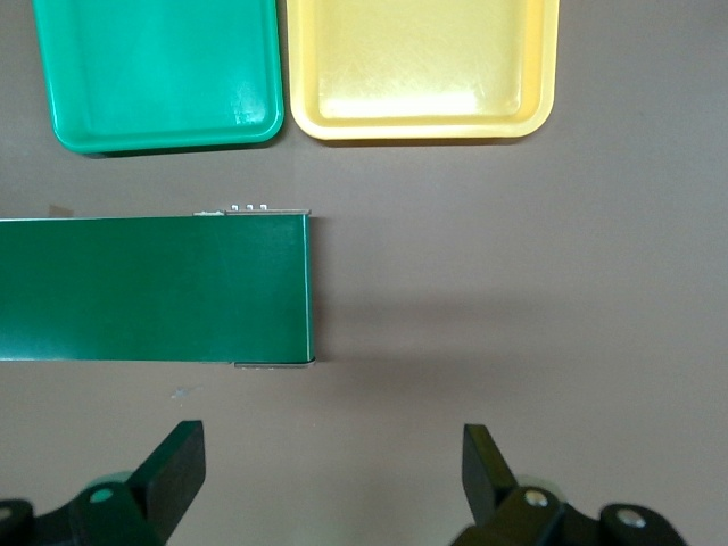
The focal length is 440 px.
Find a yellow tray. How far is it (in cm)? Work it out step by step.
Pixel: (385, 68)
Edge pixels: (290, 69), (554, 69)
Size in the image = 554 - 290 = 264 px
Actual size ~ 26.5 cm
Distance from the camera = focal length * actual size / size in the image = 440 * 26.5 / 264 = 44.2 cm
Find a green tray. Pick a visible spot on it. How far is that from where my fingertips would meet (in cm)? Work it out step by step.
Where the fingertips would meet: pixel (337, 435), depth ~ 16.4 cm
Green tray: pixel (145, 74), depth ~ 47.9 cm
Ahead = object depth - fingertip depth = 47.9 - 16.4 = 31.5 cm
Right of the fingertips ~ -23.3 cm
Down from the fingertips ~ -28.0 cm
Straight-line distance = sqrt(ahead**2 + right**2 + down**2) = sqrt(31.5**2 + (-23.3)**2 + (-28.0)**2) = 48.2 cm
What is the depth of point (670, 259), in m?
0.48
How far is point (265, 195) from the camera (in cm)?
49.2
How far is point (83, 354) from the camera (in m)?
0.46
